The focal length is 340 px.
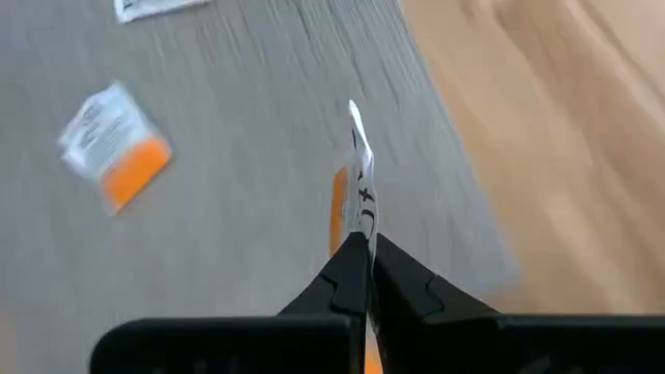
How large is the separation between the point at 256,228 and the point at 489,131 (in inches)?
6.39

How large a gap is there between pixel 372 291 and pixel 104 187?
244 mm

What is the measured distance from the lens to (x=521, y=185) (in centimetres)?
20.2

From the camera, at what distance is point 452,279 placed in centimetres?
20.4

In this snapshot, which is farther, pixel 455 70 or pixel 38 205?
pixel 38 205

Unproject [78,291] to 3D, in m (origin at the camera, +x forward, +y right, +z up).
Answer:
(0.244, -0.191, -0.076)

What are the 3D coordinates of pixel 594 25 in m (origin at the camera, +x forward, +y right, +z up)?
(0.202, 0.155, 0.098)

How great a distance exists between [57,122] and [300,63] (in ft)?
0.65

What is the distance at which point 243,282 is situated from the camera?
225 millimetres

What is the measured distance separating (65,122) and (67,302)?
13.6 centimetres

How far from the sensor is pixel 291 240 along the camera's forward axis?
0.22m

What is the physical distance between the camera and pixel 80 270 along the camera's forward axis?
24.5cm

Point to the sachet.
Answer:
[361,212]

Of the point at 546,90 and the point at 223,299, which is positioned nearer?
the point at 546,90

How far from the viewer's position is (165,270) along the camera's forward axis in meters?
0.23

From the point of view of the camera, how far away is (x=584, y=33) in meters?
0.20

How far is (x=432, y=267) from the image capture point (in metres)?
0.21
